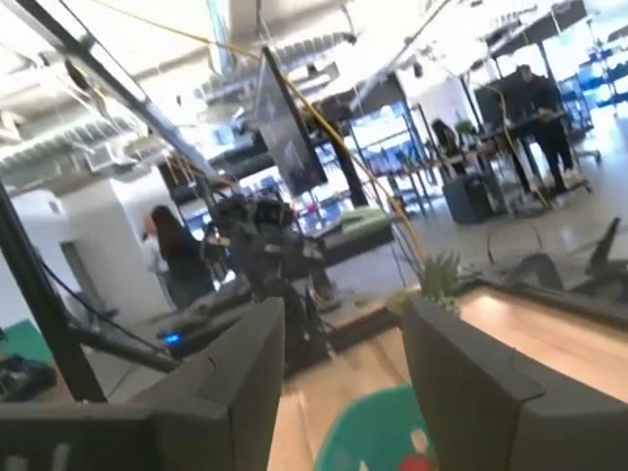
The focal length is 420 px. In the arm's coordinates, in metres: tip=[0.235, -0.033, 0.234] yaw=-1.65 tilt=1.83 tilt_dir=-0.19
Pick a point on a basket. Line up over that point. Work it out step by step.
Basket: at (369, 442)
Going straight down, the gripper lands: below the image
Error right in the image ≈ -0.032 m
Error up in the image ≈ 0.249 m
Image right, in the arm's axes = (cos(yaw), sin(yaw)) = (cos(-1.65), sin(-1.65)) = (-0.079, -0.997)
Image up, in the arm's axes = (-sin(yaw), cos(yaw)) = (0.997, -0.079)
Move = error right × image right + error up × image up = -0.032 × (-0.079, -0.997) + 0.249 × (0.997, -0.079) = (0.251, 0.012) m
Target = tip + move = (0.235, -0.033) + (0.251, 0.012) = (0.486, -0.021) m
Distance to move = √(0.251² + 0.012²) = 0.251 m
Already lined up (within 0.02 m)? 0.251 ≥ 0.02, so no
